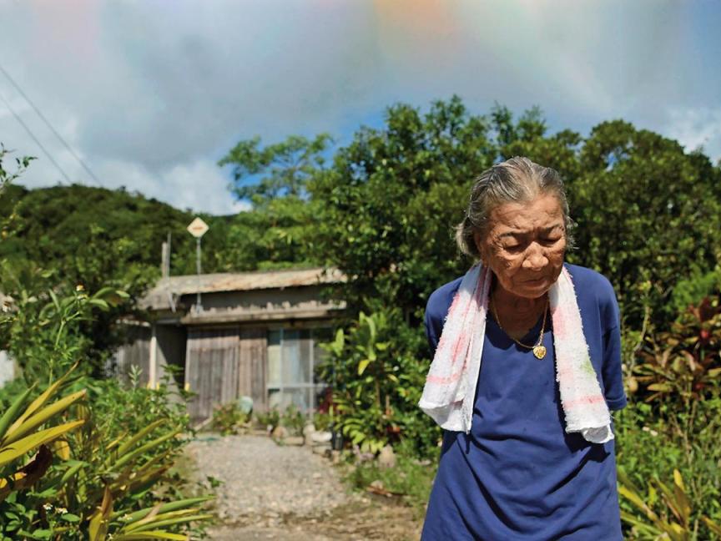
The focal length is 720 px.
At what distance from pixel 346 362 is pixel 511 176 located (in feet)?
21.8

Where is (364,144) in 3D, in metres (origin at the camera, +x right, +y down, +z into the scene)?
(0.05, -1.63, 9.25)

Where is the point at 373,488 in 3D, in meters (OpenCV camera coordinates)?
(0.12, 2.04, 6.69)

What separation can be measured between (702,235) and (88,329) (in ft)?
25.1

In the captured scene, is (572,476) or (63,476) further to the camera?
(63,476)

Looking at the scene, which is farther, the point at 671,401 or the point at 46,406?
the point at 671,401

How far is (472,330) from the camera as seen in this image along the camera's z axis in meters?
2.21

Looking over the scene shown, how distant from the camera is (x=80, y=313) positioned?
3.05 metres

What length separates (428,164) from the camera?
9.27 metres

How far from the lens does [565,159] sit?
8236 millimetres

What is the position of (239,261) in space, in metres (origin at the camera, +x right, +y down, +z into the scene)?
(-4.21, -0.31, 24.94)

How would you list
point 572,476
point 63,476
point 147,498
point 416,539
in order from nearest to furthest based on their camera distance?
point 572,476 → point 63,476 → point 147,498 → point 416,539

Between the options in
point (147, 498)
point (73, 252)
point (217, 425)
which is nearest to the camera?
point (147, 498)

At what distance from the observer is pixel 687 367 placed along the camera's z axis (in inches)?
245

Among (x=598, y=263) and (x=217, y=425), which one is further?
(x=217, y=425)

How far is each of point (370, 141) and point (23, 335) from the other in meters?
6.26

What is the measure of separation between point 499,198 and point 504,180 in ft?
0.17

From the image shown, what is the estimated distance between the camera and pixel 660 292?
25.0 feet

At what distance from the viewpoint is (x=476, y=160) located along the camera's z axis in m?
9.20

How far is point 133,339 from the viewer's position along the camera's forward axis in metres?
11.7

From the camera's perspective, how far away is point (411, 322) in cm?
894

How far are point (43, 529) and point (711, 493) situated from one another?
135 inches

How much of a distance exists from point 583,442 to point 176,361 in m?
13.3
